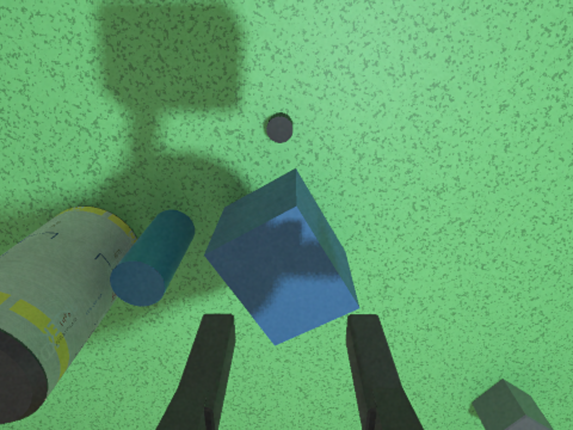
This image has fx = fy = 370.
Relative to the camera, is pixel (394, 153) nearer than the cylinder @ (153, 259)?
no
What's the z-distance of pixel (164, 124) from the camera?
Looks like 237 mm.
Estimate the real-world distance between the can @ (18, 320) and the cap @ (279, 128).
Estimated: 161 mm.
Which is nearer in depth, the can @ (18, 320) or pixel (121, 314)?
Going with the can @ (18, 320).
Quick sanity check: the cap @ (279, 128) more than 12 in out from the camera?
no
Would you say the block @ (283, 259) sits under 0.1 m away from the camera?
no
